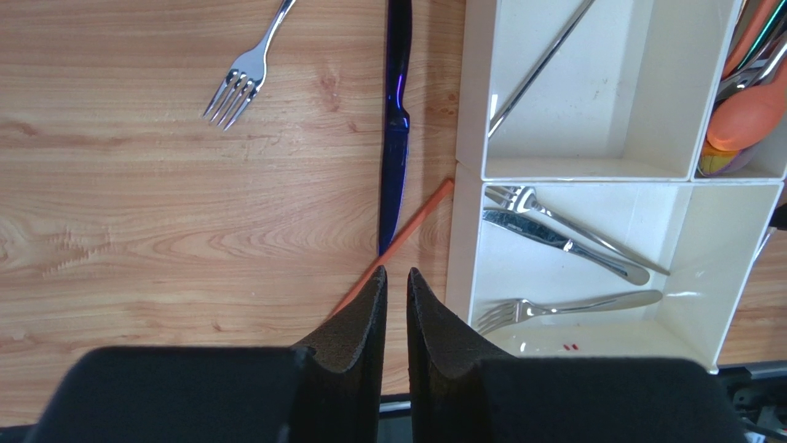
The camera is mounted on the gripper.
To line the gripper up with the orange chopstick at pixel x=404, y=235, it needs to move 0.004 metres to the right.
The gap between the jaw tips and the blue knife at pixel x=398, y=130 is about 0.180 metres.
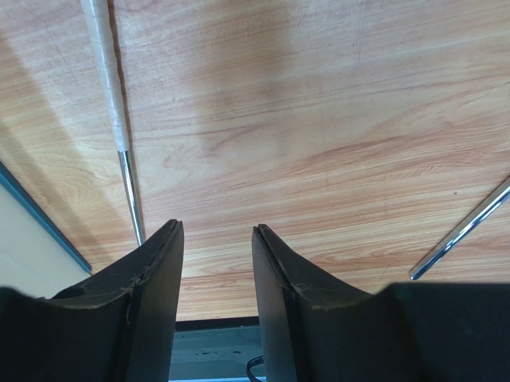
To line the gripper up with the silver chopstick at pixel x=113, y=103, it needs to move 0.045 metres to the left.
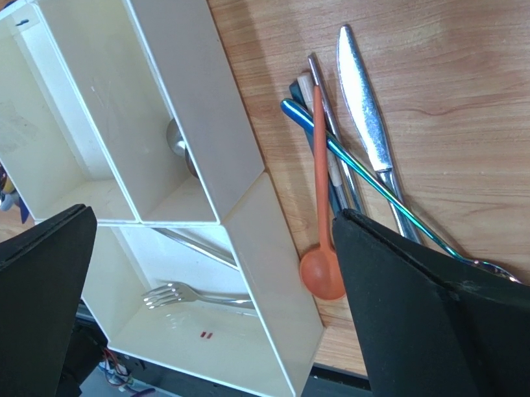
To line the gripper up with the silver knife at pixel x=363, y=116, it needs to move 0.092 metres to the right.
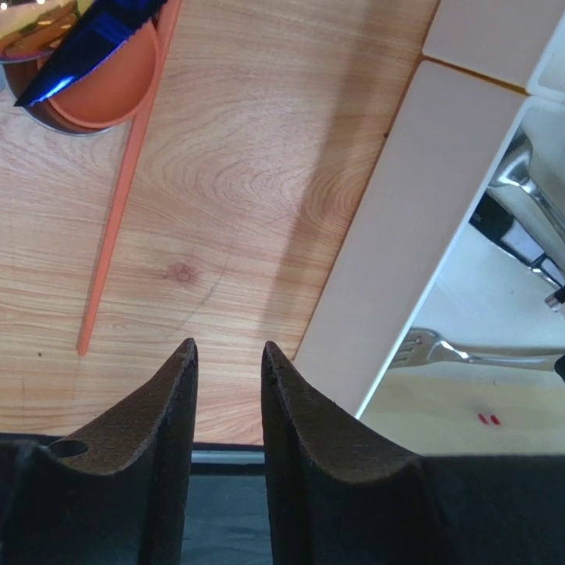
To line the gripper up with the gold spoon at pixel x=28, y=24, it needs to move 0.064 metres to the left.
